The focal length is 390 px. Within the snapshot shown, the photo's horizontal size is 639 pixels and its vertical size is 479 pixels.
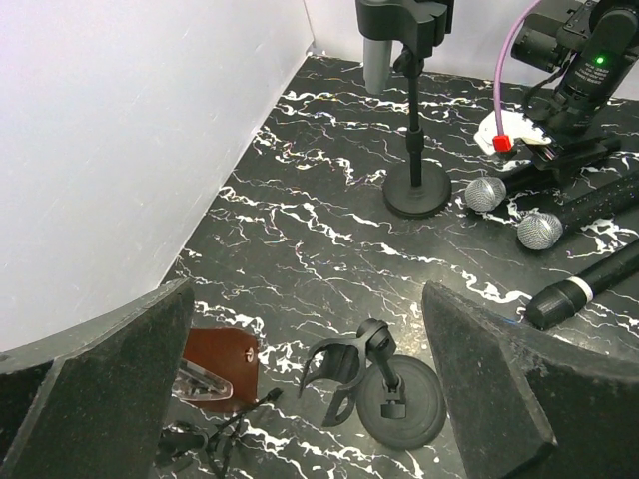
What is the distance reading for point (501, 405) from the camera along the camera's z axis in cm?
8.8

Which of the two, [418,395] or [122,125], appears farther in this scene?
[122,125]

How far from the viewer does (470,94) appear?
0.71 m

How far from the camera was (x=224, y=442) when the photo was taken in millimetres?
536

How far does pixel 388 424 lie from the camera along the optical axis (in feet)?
1.64

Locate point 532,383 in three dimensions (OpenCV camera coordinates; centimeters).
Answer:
(4.4, 2.8, 7.6)

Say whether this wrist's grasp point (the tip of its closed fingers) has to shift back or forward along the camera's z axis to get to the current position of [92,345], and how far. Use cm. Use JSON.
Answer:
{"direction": "back", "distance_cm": 6.7}

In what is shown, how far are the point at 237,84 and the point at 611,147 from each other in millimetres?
617

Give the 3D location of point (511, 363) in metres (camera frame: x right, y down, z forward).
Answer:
(0.043, 0.026, 0.084)

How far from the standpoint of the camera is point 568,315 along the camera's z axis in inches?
18.87

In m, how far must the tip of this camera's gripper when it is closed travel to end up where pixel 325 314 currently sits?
0.45

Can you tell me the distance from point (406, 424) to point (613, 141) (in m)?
0.50

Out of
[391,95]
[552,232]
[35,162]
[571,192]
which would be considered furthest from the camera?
[391,95]

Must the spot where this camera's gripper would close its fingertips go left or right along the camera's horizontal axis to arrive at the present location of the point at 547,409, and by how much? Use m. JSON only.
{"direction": "right", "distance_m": 0.046}

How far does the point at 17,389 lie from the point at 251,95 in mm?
766

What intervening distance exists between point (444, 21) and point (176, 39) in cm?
40.1

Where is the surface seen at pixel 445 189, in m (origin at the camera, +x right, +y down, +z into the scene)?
(0.212, -0.085, 0.621)

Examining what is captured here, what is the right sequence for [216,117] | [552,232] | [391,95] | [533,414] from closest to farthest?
[533,414]
[552,232]
[216,117]
[391,95]

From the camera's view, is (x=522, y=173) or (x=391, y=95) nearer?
(x=522, y=173)

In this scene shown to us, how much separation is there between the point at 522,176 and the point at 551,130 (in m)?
0.11

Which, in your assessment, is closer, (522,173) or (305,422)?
(305,422)

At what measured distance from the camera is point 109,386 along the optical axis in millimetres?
88

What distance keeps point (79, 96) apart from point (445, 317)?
529 millimetres

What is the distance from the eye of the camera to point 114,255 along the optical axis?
0.59m

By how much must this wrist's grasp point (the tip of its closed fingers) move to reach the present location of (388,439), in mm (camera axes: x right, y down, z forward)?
(99, 231, 343)

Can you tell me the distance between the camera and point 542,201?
1.921ft

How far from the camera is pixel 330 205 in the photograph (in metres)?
0.67
